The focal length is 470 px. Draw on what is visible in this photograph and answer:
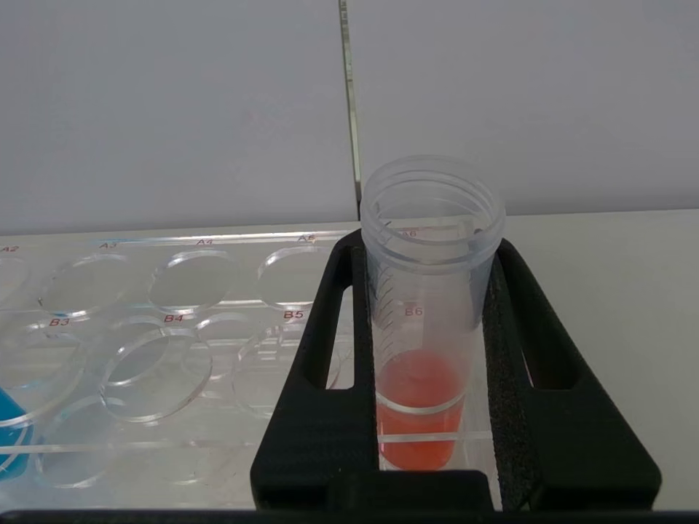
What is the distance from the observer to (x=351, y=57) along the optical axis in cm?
24.0

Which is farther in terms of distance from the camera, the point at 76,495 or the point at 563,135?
the point at 563,135

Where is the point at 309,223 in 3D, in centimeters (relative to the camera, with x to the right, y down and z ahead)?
(-2.6, -2.5, 31.2)

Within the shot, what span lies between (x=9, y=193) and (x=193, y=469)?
0.222m

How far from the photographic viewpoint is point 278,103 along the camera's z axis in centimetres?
25.8

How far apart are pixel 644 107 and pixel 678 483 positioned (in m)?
0.198

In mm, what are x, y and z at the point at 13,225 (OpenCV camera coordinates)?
(-220, -24, 323)

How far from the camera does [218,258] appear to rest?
0.286m

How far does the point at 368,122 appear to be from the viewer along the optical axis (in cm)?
26.6

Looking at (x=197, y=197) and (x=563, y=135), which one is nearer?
(x=563, y=135)

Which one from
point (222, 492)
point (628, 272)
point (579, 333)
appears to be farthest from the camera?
point (628, 272)

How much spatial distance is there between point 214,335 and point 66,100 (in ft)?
0.492

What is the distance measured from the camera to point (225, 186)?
0.296m

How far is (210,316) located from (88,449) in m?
0.078

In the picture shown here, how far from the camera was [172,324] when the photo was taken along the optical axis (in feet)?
0.806

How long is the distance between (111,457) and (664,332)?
0.882 ft

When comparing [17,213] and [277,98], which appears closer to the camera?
[277,98]

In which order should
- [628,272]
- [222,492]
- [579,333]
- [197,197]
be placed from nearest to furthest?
[222,492], [579,333], [628,272], [197,197]

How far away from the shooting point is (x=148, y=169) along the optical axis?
0.289 m

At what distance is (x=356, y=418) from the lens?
0.239 feet

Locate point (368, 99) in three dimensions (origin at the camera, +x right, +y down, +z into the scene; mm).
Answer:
(11, -89, 256)

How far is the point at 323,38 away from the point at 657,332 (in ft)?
0.749

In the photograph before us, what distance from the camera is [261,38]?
23.4 cm
